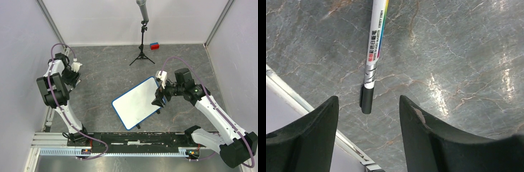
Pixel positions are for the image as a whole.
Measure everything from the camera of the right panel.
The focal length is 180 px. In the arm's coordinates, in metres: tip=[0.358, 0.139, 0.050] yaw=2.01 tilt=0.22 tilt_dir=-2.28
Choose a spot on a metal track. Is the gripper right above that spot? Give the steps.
Metal track: at (274, 76)
Spot straight below the gripper: (371, 75)
Gap right in the picture ≈ -0.105 m
Gap up in the picture ≈ -0.012 m
Picture right, in the arm's axes = (cos(yaw), sin(yaw)) = (cos(2.01), sin(2.01)) = (-0.425, 0.905)
Picture up, in the arm's axes = (-sin(yaw), cos(yaw)) = (-0.905, -0.425)
Move = gap right × picture right + gap up × picture up = -0.105 × (-0.425, 0.905) + (-0.012) × (-0.905, -0.425) = (0.055, -0.090) m
Goal = tip + move = (0.358, 0.139) + (0.055, -0.090) = (0.413, 0.049) m
Distance to move = √(0.055² + (-0.090)²) = 0.105 m
Lined up (within 0.02 m)? 0.105 ≥ 0.02, so no
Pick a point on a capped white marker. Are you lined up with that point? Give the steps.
Capped white marker: at (375, 46)
Spot straight below the gripper: (371, 75)
Gap right in the picture ≈ 0.004 m
Gap up in the picture ≈ 0.034 m
Picture right, in the arm's axes = (cos(yaw), sin(yaw)) = (cos(2.01), sin(2.01)) = (-0.425, 0.905)
Picture up, in the arm's axes = (-sin(yaw), cos(yaw)) = (-0.905, -0.425)
Move = gap right × picture right + gap up × picture up = 0.004 × (-0.425, 0.905) + 0.034 × (-0.905, -0.425) = (-0.032, -0.011) m
Goal = tip + move = (0.358, 0.139) + (-0.032, -0.011) = (0.326, 0.128) m
Distance to move = √((-0.032)² + (-0.011)²) = 0.034 m
Lined up (within 0.02 m)? 0.034 ≥ 0.02, so no
